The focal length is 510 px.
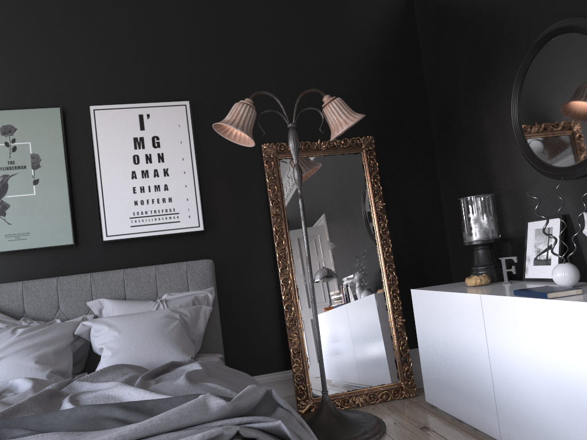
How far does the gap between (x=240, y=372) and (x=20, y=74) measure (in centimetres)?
282

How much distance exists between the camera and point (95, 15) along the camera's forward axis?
4034 millimetres

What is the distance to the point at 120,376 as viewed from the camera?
2.72m

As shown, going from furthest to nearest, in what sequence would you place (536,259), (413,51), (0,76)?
(413,51) > (0,76) > (536,259)

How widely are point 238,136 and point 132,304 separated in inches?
55.5

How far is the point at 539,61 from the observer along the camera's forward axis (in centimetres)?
314

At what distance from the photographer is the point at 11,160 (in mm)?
3772

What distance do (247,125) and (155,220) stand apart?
3.65 feet

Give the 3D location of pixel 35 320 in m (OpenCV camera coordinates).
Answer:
(-1.82, 0.64, 3.60)

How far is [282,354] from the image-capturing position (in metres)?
4.13

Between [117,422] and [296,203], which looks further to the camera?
[296,203]

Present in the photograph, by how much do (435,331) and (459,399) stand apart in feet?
1.53

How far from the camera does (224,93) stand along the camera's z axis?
4.20m

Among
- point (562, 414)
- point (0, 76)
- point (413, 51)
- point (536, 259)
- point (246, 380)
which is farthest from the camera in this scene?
point (413, 51)

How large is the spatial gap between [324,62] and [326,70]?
0.07m

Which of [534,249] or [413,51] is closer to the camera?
[534,249]

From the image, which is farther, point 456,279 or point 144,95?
point 456,279

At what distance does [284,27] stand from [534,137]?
227cm

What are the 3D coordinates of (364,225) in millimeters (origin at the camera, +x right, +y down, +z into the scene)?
(595, -40, 4271)

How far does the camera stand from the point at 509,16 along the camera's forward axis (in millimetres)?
3413

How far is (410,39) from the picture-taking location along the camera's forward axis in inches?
181

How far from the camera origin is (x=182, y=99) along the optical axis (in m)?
4.07

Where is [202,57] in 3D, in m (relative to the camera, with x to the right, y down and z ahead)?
(-0.75, -1.42, 4.19)
